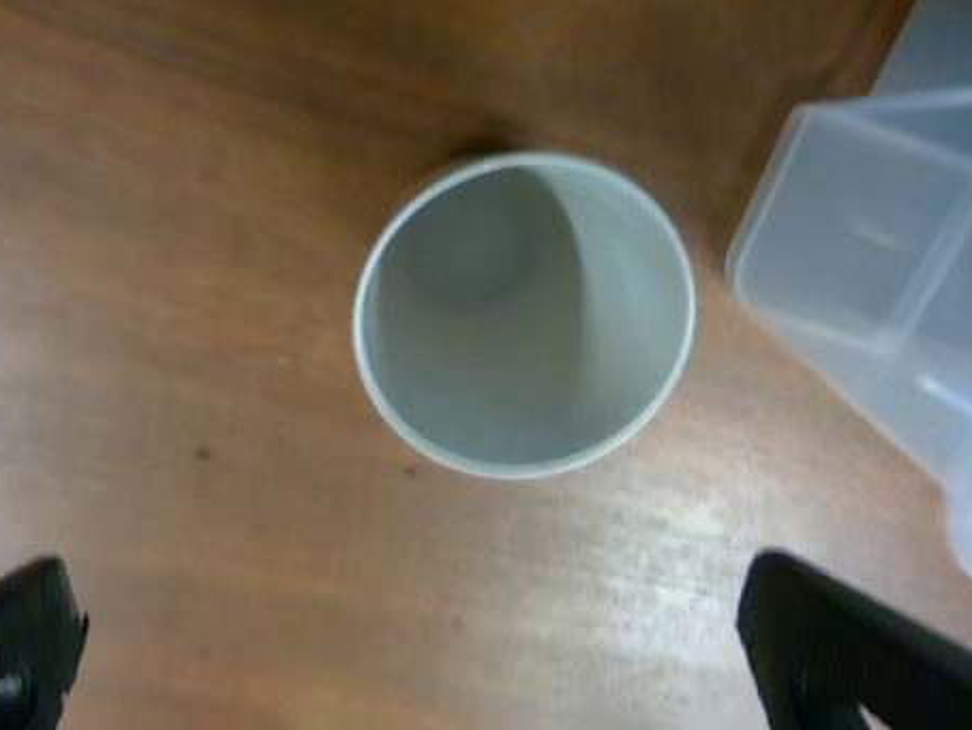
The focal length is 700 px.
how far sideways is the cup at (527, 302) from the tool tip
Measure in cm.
Right 4 centimetres
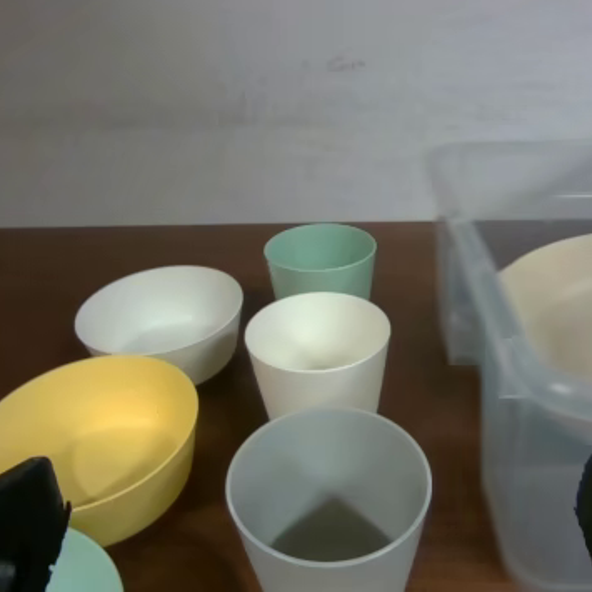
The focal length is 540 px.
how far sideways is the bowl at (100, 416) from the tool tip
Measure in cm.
Left 14 centimetres
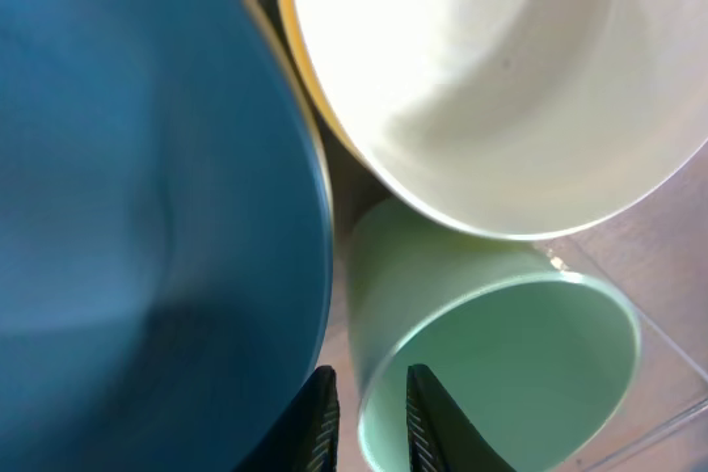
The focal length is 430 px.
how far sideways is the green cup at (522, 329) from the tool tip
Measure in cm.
Right 5 centimetres
